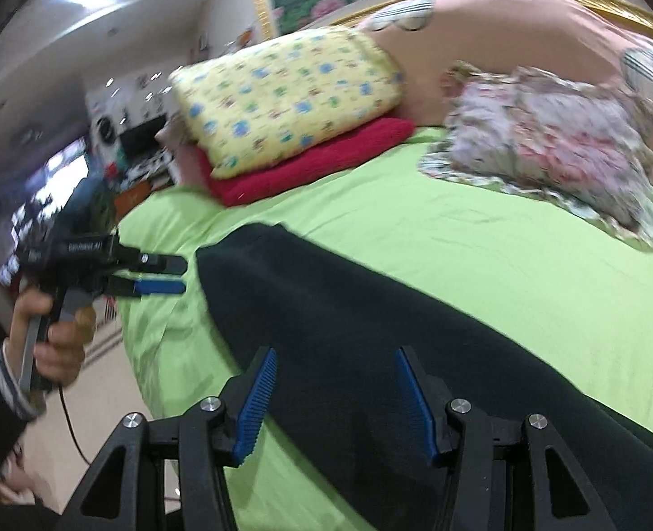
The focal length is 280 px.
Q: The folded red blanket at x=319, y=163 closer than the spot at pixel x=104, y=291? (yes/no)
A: no
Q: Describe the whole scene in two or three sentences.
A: A bed with a light green sheet fills much of the view, with a dark cloth lying across it and several patterned pillows and a red cushion or folded cloth near the head. On the left, a person's hand holds a black device with a blue-padded jaw. Behind it, part of a room with a bright window and some items along the wall can be seen.
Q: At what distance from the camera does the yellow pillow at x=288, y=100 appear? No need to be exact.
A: The depth is 19 in.
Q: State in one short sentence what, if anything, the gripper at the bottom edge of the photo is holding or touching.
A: The gripper is not holding anything.
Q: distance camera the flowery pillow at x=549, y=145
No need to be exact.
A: 12 in.
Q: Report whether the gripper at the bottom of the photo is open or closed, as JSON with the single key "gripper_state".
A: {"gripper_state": "open"}
